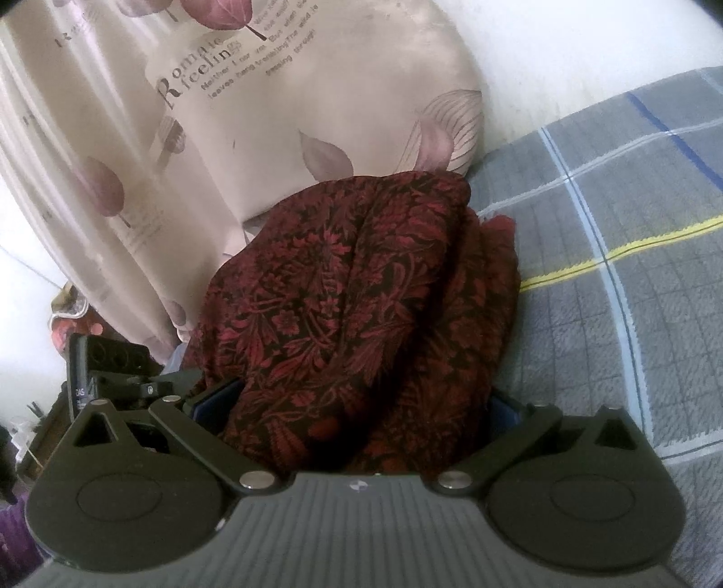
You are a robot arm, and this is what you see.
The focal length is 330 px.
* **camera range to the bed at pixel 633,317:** 4.2 inches
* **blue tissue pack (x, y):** not found
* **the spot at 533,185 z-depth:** 9.2 inches
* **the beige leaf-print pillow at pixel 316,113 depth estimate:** 13.8 inches
